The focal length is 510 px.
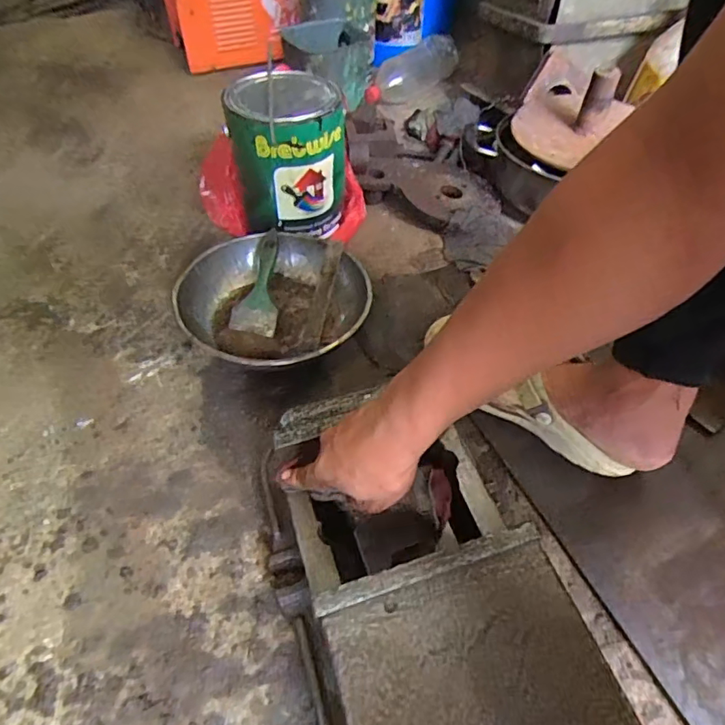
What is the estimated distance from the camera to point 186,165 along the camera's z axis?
1053 millimetres

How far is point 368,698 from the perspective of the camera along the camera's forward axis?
1.084 ft

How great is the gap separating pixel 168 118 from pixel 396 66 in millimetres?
539

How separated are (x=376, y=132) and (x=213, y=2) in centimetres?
61.7

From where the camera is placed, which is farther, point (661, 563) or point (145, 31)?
point (145, 31)

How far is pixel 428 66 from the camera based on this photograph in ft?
4.068

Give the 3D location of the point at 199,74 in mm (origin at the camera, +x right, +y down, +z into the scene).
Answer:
(-453, -798, 1420)

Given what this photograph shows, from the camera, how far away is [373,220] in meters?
0.894

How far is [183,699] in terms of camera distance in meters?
0.433

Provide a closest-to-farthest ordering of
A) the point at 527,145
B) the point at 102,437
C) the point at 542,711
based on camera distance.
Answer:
the point at 542,711
the point at 102,437
the point at 527,145

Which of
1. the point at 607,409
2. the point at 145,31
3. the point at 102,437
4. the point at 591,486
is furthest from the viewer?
the point at 145,31

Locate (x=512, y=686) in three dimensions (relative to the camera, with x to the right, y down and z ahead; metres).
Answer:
(0.099, 0.213, 0.336)

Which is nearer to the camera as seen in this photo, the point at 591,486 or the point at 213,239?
the point at 591,486

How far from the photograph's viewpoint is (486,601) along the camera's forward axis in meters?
0.369

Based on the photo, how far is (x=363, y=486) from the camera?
373mm

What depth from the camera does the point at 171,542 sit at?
51.7 centimetres

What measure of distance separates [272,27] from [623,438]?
139.3 centimetres

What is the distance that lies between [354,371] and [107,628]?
377mm

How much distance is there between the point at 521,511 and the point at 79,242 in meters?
0.818

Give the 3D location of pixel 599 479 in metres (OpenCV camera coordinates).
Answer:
(0.254, 0.125, 0.549)

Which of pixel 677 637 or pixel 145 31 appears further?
pixel 145 31

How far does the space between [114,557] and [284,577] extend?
0.172 metres

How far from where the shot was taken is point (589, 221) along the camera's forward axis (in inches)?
9.68
